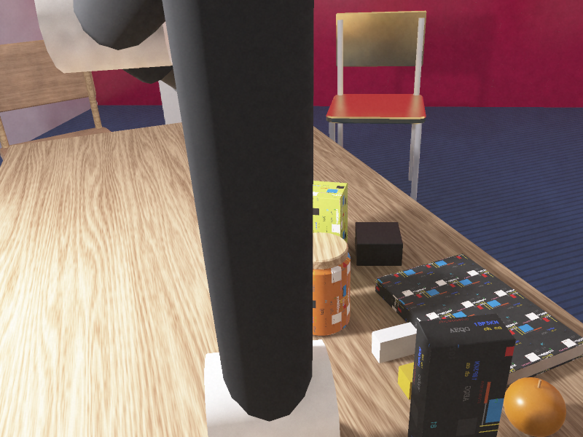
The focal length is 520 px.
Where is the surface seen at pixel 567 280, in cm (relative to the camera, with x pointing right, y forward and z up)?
(101.7, 190.5, -22.7)

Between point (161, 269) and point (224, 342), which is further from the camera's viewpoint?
point (161, 269)

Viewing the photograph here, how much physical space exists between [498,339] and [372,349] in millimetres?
262

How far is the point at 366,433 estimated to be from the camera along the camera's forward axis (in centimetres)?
58.9

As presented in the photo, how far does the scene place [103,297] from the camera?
85.0 centimetres

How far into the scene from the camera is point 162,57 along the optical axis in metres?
0.543

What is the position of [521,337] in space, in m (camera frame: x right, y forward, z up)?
(0.304, 0.684, -0.158)

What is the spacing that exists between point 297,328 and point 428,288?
442 millimetres

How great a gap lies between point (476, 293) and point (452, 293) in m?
0.035

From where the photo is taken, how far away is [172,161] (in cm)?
140.6

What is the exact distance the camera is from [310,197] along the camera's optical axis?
35.0cm

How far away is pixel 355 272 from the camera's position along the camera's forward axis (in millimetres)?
884

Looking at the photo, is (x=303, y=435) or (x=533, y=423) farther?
(x=533, y=423)

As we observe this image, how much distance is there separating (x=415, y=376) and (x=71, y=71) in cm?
48.1

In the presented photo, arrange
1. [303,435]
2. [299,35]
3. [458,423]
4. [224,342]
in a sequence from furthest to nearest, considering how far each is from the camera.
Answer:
[458,423]
[303,435]
[224,342]
[299,35]

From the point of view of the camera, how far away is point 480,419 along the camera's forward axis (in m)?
0.503

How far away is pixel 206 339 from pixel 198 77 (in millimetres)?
536

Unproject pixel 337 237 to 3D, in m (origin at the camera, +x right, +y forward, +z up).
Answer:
(0.065, 0.733, -0.027)

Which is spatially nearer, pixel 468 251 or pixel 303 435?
pixel 303 435

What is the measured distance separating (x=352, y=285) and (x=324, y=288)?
6.37 inches

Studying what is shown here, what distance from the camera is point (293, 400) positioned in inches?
17.74

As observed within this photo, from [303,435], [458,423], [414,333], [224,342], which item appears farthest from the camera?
[414,333]

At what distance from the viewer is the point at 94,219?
1.109 m
